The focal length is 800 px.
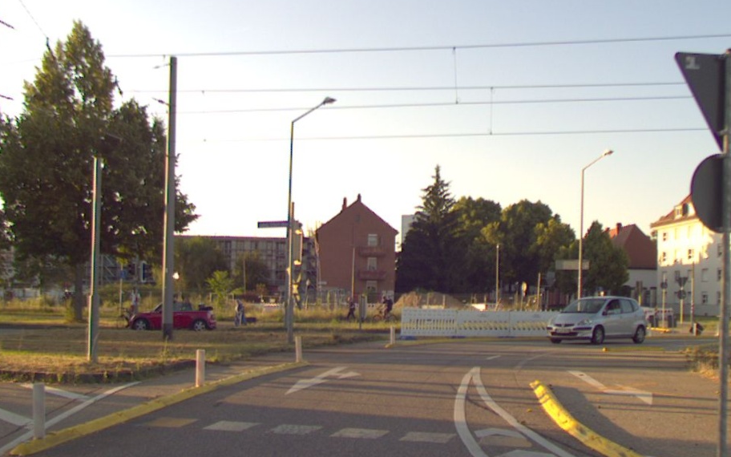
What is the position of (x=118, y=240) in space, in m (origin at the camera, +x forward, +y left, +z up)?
(39.35, 12.25, -0.58)

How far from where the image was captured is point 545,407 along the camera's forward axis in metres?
10.2

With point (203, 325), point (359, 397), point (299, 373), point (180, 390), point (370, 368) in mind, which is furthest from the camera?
point (203, 325)

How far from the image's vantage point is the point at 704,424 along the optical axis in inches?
345

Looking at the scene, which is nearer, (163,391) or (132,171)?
(163,391)

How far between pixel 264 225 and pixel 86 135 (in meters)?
19.1

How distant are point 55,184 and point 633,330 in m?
28.8

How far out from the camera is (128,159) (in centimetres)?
4016

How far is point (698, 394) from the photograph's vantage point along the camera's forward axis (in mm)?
11531

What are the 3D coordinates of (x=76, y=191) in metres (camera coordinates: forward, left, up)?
(41.00, 14.89, 1.85)

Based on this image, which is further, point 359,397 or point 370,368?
point 370,368

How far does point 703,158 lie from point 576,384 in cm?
749

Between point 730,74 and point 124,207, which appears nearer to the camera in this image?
point 730,74

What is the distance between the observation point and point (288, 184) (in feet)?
123

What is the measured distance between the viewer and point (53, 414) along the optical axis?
31.1ft

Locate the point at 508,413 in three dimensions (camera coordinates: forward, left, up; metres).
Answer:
(9.66, -1.74, -2.19)

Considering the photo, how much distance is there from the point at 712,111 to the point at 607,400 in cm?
566

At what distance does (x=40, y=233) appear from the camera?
41.0 m

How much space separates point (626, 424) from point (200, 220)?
37.5 m

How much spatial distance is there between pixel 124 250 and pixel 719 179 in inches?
1515

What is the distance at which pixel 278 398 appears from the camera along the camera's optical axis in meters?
11.0

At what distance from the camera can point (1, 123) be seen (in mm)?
40574

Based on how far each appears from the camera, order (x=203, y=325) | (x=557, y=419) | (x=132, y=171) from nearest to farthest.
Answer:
(x=557, y=419)
(x=203, y=325)
(x=132, y=171)
